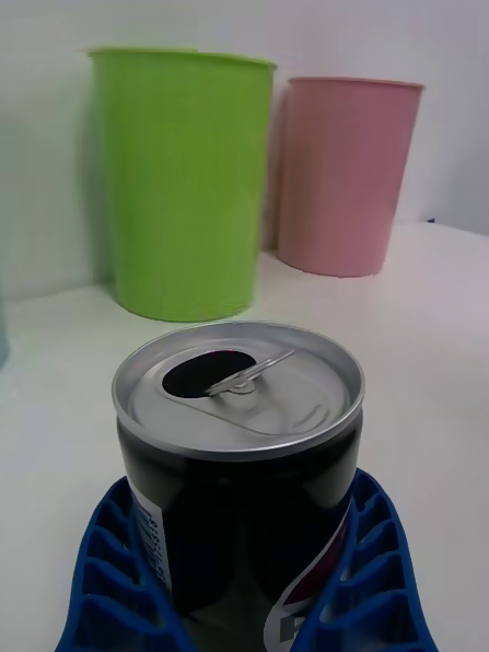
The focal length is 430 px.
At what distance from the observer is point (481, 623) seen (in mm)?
171

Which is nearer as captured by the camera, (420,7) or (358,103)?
(358,103)

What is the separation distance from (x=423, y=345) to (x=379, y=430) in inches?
5.78

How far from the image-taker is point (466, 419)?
0.975 feet

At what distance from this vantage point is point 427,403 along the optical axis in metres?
0.315

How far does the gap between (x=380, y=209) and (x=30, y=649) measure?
1.690ft

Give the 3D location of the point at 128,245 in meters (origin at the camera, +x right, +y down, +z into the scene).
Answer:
(-0.106, -0.074, 0.396)

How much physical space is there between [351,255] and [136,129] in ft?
1.005

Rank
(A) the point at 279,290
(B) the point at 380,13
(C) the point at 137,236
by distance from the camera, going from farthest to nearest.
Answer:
1. (B) the point at 380,13
2. (A) the point at 279,290
3. (C) the point at 137,236

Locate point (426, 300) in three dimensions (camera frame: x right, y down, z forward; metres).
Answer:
(0.212, -0.030, 0.499)

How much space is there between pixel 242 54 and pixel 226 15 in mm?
39

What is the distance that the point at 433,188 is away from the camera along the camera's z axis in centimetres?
83.8

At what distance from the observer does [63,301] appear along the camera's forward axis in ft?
1.468

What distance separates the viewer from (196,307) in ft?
1.339

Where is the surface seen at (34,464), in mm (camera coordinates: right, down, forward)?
(-121, 80, 246)

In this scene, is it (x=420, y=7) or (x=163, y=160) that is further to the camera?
(x=420, y=7)

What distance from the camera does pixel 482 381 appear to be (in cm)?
34.6

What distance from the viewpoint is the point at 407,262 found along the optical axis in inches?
24.65

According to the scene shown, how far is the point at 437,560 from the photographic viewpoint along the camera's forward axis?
0.197 m

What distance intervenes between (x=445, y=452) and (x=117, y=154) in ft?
1.100

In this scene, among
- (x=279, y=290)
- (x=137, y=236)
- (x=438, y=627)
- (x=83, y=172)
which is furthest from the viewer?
(x=279, y=290)

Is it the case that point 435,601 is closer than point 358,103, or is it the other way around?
point 435,601

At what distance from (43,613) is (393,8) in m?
0.754
